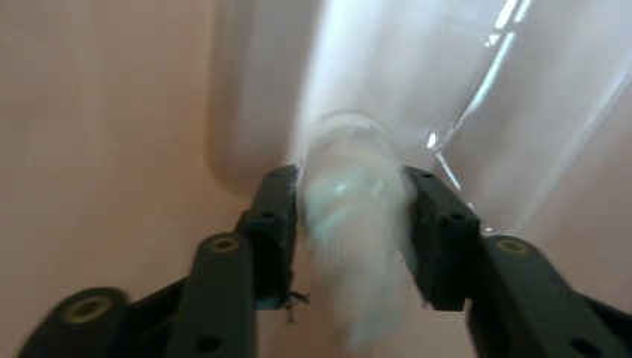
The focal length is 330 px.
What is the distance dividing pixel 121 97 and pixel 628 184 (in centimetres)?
20.7

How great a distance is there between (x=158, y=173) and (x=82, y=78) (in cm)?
4.6

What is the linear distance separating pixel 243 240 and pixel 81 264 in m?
0.15

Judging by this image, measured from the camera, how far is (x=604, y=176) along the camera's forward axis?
0.13 meters

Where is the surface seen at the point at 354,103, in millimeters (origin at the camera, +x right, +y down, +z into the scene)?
(14, -27, 116)

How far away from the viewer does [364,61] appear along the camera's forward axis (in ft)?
0.38

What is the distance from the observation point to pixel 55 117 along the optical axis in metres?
0.13

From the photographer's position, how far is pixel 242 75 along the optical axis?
4.72 inches

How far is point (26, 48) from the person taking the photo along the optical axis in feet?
0.39

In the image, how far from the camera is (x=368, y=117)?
109 millimetres

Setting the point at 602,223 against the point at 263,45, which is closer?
the point at 263,45

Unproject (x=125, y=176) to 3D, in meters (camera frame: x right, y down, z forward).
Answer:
(-0.085, -0.001, 0.145)

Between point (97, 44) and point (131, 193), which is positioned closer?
point (97, 44)

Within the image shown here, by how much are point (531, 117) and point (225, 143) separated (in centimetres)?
11.9

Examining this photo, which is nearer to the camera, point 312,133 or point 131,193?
point 312,133

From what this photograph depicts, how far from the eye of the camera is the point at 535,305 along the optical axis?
0.05 m

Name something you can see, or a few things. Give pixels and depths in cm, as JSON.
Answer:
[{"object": "pink box floor", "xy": [97, 112], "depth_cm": 13.0}]

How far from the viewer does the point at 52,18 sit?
0.374 feet
